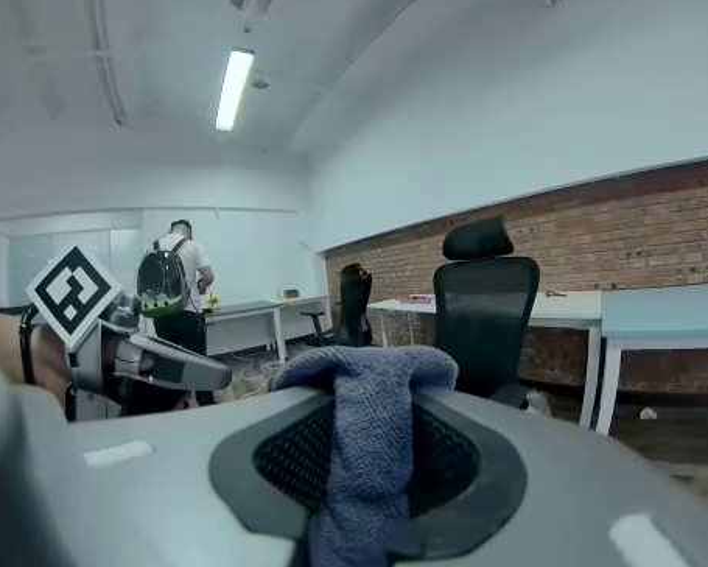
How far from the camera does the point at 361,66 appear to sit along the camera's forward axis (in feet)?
6.23

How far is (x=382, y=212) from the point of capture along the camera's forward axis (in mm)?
2362

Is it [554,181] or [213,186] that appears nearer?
[554,181]

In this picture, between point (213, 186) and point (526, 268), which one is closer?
point (526, 268)

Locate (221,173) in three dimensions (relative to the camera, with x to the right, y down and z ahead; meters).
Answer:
(-1.977, -1.579, 3.056)

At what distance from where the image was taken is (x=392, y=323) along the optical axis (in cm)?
262.1

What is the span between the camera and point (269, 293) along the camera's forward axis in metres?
3.41

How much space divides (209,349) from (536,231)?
3880 mm

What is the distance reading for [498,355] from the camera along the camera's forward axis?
75.0cm

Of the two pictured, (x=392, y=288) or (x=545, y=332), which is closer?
(x=545, y=332)

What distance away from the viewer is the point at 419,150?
6.033 feet

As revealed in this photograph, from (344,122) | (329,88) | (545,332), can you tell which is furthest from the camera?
(344,122)

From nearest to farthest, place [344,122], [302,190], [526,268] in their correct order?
[526,268], [344,122], [302,190]

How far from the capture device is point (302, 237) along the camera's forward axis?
3.71m

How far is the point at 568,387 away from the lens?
117.0 cm

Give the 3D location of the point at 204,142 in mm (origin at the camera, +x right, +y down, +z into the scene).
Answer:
(-2271, -2046, 2889)

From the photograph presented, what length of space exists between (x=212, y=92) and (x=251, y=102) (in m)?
0.58

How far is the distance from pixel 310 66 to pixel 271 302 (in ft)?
9.24

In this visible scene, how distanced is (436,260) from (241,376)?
8.009 feet

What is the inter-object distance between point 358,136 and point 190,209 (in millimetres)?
2457

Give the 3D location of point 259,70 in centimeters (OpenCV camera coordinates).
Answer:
(-97.0, -202.5, 171.7)

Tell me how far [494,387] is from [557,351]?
0.98 metres

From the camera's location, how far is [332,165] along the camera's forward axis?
9.997 ft
